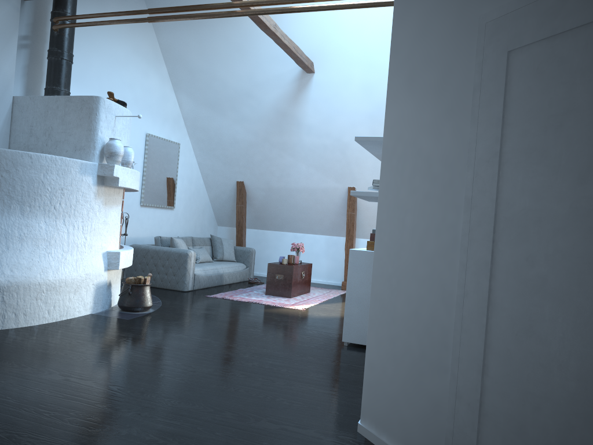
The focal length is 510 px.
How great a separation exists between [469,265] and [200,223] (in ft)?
28.0

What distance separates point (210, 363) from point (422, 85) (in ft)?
8.47

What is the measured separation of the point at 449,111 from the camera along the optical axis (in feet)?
7.76

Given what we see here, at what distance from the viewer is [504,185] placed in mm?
2030

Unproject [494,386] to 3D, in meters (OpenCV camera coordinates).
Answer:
(0.77, 0.64, 2.00)

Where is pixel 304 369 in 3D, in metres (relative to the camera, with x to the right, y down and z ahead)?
(0.06, 1.14, 3.98)

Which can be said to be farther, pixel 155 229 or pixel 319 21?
pixel 155 229

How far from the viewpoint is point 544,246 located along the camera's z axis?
6.03 feet

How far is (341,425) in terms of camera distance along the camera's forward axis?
9.55ft

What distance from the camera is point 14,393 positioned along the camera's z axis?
299 cm

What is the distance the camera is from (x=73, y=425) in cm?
262

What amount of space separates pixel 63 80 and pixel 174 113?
308 cm

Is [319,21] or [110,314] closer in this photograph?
[110,314]

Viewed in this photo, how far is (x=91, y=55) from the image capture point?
23.5 ft

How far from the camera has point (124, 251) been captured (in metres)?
5.84

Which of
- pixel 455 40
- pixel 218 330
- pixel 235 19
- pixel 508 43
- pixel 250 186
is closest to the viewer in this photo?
pixel 508 43

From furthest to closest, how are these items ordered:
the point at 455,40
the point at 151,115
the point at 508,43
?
the point at 151,115 > the point at 455,40 > the point at 508,43

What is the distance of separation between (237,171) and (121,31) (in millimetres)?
3194

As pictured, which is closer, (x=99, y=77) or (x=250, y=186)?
(x=99, y=77)

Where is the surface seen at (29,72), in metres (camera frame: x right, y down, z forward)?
(-3.24, -1.82, 6.22)

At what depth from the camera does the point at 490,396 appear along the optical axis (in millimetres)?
2012

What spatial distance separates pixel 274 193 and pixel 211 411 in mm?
7098

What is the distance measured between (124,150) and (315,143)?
12.7 feet
